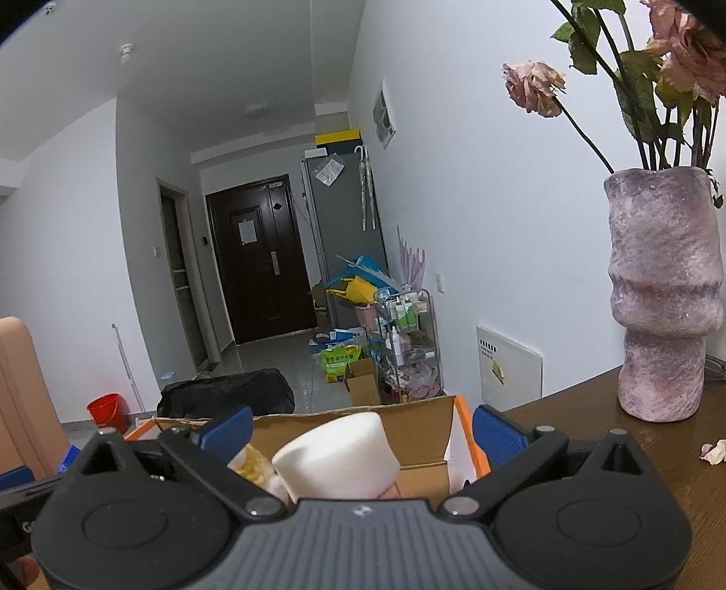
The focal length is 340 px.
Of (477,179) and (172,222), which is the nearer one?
(477,179)

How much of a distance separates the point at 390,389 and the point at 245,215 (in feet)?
10.99

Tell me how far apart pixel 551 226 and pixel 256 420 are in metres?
0.75

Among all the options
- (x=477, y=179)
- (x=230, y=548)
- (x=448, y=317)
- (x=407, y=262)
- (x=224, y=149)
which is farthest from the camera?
(x=224, y=149)

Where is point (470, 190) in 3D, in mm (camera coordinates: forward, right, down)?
(1058, 367, -473)

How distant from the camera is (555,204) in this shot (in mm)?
654

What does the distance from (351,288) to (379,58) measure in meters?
1.59

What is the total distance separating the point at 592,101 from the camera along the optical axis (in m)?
0.41

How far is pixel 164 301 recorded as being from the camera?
266.9 cm

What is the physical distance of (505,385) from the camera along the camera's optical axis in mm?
1078

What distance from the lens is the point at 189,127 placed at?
9.587 feet

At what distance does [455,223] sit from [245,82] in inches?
102.38

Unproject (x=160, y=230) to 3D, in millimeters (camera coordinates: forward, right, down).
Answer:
(2710, -1946, -926)

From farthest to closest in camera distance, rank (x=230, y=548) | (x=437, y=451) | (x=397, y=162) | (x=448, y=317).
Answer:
(x=397, y=162), (x=448, y=317), (x=437, y=451), (x=230, y=548)

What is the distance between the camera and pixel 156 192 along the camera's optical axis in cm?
263.6

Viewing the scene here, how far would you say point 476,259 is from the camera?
1155 mm

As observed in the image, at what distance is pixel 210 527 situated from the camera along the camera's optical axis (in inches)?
1.80

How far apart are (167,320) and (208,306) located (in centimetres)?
99.4

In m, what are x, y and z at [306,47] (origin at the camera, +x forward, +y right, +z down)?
(2.020, -0.471, -2.280)

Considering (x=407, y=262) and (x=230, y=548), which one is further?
(x=407, y=262)

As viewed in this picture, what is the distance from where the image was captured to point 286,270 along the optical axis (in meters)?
4.42

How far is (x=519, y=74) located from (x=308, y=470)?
14.49 inches
